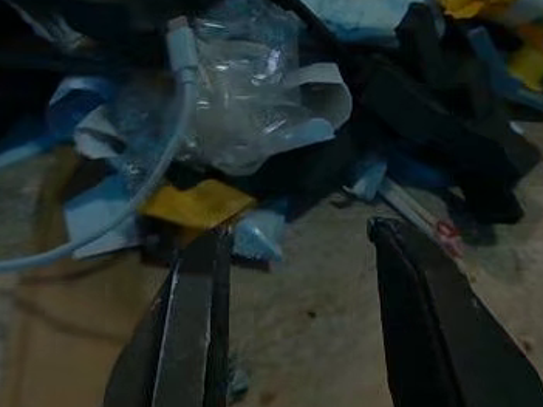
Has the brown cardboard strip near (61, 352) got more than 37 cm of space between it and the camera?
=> No
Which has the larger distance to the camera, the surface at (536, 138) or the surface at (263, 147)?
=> The surface at (536, 138)
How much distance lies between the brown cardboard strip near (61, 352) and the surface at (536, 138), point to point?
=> About 25.7 cm
